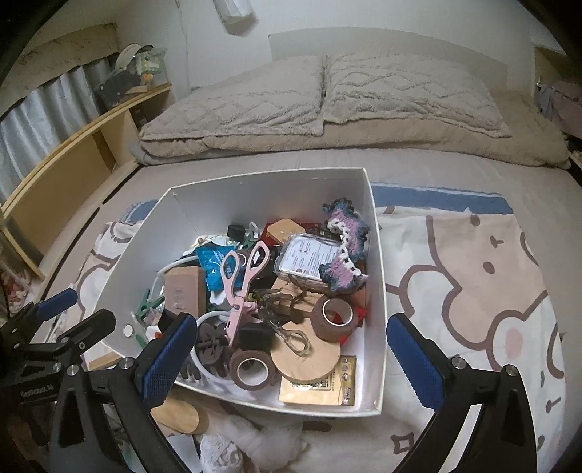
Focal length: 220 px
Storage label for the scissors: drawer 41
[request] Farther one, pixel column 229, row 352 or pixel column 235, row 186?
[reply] pixel column 235, row 186
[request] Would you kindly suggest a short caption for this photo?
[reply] A white bin of assorted household items
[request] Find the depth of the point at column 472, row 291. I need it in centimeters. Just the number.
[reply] 22.9
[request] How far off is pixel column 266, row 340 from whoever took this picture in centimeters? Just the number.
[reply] 18.9
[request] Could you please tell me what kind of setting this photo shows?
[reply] It shows a bedroom, with a bed covered in blankets and pillows.
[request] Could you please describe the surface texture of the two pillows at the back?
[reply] Quilted, wrinkled fabric
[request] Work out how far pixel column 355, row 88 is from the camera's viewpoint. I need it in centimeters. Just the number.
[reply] 51.9
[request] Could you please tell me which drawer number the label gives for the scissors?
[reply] Drawer 41
